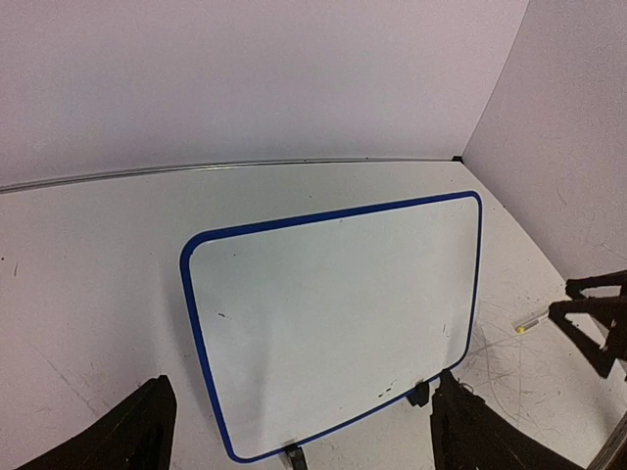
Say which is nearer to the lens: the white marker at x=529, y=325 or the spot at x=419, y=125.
It looks like the white marker at x=529, y=325 is nearer.

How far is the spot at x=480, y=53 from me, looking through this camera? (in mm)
Maybe 610 mm.

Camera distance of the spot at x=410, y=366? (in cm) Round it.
Somewhere near 31 cm.

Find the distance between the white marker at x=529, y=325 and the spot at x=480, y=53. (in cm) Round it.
Straight line: 58 cm.

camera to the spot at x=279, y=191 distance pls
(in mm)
Approximately 568 mm.

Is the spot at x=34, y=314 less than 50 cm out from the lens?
yes

